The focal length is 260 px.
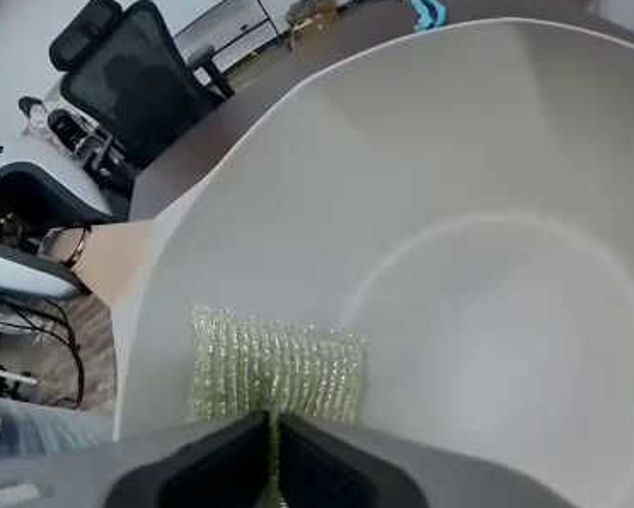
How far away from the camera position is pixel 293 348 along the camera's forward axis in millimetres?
116

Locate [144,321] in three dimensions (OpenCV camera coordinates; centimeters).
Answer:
(-7.1, 2.7, 8.9)

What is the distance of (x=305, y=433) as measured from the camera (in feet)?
0.250

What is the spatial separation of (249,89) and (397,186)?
1.245ft

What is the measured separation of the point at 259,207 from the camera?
13.3cm

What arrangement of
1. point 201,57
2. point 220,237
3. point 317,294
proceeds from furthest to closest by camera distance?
point 201,57 > point 317,294 > point 220,237

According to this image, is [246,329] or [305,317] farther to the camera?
[305,317]

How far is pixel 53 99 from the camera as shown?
2.037 meters

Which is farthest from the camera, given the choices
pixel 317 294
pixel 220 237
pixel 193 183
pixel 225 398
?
pixel 193 183

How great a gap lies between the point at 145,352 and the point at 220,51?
12.321 ft

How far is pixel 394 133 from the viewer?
0.493ft

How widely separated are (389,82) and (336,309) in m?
0.133

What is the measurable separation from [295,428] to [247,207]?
0.104 m

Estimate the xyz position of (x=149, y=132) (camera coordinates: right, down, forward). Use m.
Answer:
(-0.715, -0.568, 0.962)

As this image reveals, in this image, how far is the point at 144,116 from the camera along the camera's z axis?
912mm

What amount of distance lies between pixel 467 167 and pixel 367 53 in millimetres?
88

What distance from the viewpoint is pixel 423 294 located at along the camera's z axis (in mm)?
149

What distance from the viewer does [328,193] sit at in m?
0.151

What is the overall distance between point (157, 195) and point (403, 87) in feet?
1.231

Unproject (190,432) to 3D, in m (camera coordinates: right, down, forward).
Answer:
(-0.039, 0.057, 0.065)

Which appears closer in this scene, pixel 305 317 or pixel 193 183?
pixel 305 317

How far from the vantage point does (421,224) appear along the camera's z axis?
16.4cm

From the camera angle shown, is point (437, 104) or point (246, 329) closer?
point (246, 329)
